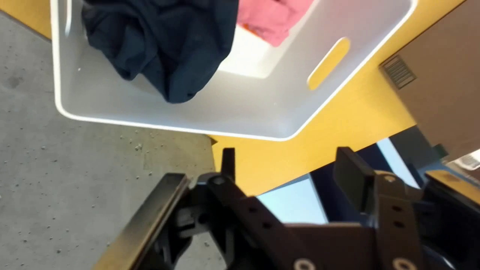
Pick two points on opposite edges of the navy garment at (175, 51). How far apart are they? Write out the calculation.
Actual size ~ 18.8 cm
Opposite edges: (102, 51), (229, 51)
Apparent size = 229 - 102 = 127 px
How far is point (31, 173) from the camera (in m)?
0.33
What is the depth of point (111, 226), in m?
0.38
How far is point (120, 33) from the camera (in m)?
0.38
